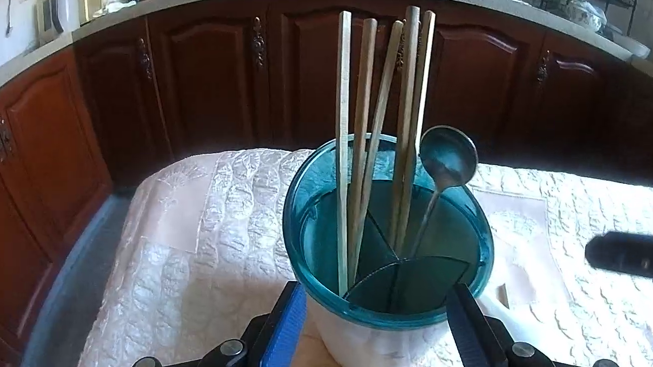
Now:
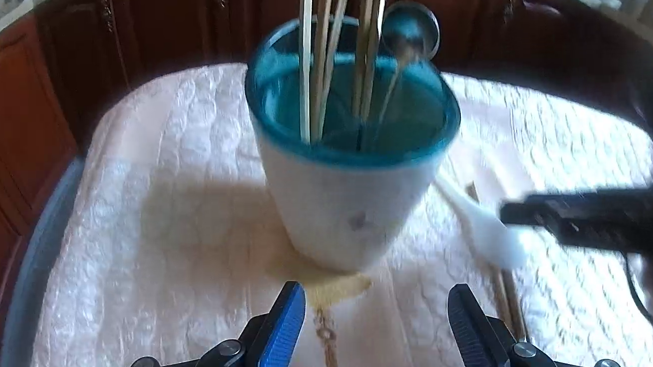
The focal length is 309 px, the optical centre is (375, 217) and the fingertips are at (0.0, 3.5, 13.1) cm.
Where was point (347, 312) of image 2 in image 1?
out of view
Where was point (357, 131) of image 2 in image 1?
[393, 267]
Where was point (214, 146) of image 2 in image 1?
[252, 242]
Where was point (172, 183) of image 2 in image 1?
[212, 278]
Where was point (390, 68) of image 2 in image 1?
[427, 188]
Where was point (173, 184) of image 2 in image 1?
[213, 280]
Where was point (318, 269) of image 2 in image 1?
out of view
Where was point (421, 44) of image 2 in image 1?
[459, 176]
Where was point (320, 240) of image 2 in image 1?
[354, 352]
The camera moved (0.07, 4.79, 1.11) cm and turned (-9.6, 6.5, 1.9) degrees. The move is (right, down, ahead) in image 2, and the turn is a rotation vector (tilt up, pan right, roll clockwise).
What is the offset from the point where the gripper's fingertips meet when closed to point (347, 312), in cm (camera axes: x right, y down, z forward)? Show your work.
Same point in image 1: out of view, so can't triangulate
Depth by eye: about 20.0 cm
Right of the camera: about -1.9 cm
Down from the camera: about 6.4 cm
From the fingertips = (right, down, depth) - fingertips = (-1.9, 6.4, 20.0) - (0.0, 3.5, 13.1) = (-1.9, 2.9, 6.9) cm
Between the fingers? no
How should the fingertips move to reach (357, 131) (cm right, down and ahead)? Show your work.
Same point in image 1: (393, 267)
Lens distortion: small
Without the rotation = (393, 267) rotated by (9.6, -6.5, -1.9) degrees = (359, 215)
Parallax in y = 215 - 131 = 84 px
Pixels from centre = 215 - 217 = -2 px
Depth = (focal length * move down - pixels from centre * move ahead) / parallax = (309 * 4.79 - (-2) * 1.11) / 84 = (1480.11 - (-2.22)) / 84 = 1482.33 / 84 = 17.6 cm
Right of the camera = (x - centre x) * depth / focal length = (357 - 375) * 17.6 / 309 = -1.0 cm
Down from the camera = (y - centre y) * depth / focal length = (131 - 217) * 17.6 / 309 = -4.9 cm
From the fingertips = (right, down, depth) - fingertips = (-1.0, -4.9, 17.6) - (0.0, 3.5, 13.1) = (-1.0, -8.4, 4.5) cm
Between the fingers? no
